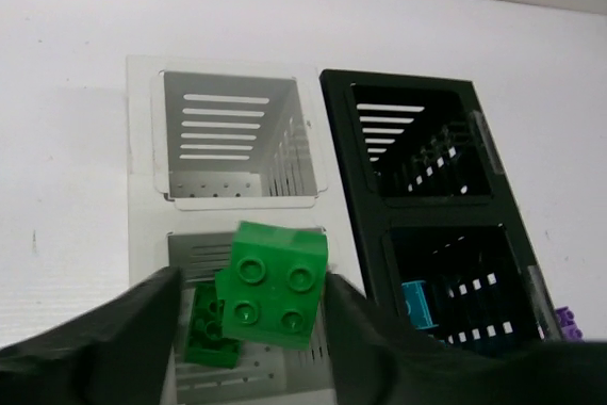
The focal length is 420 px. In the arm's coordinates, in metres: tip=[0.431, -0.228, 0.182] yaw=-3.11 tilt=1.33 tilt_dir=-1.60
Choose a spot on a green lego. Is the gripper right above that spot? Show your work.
Green lego: pixel (269, 287)
Spot straight below the gripper: (249, 281)
Error right in the picture ~ 0.005 m
Error up in the picture ~ -0.005 m
Picture right, in the arm's axes = (cos(yaw), sin(yaw)) = (cos(-3.11), sin(-3.11)) = (-1.000, -0.032)
Picture up, in the arm's axes = (-sin(yaw), cos(yaw)) = (0.032, -1.000)
Move = error right * picture right + error up * picture up = 0.005 * (-1.000, -0.032) + (-0.005) * (0.032, -1.000) = (-0.005, 0.005) m
Goal = tip + move = (0.431, -0.228) + (-0.005, 0.005) = (0.426, -0.223) m
Length of the move = sqrt((-0.005)**2 + 0.005**2) = 0.007 m
Lined up (within 0.02 m)? 0.007 < 0.02, so yes
